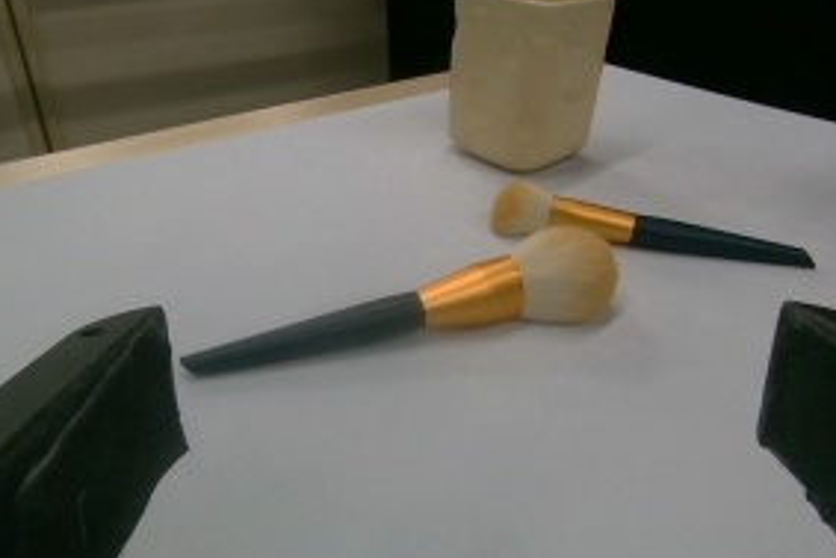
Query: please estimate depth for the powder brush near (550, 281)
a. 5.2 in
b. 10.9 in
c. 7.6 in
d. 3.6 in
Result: b. 10.9 in
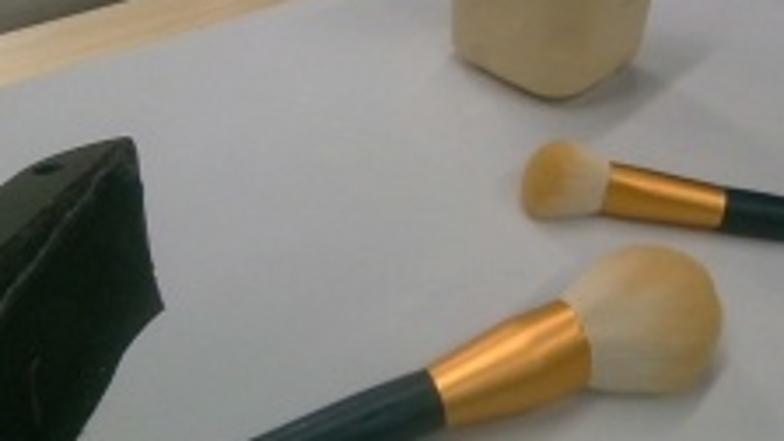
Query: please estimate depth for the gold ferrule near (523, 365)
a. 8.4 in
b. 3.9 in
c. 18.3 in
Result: a. 8.4 in
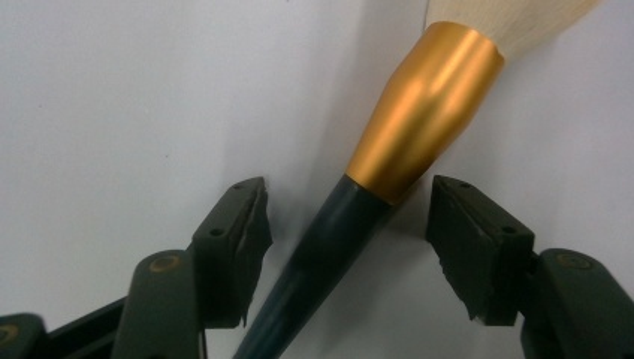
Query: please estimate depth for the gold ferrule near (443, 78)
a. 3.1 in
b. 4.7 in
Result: a. 3.1 in
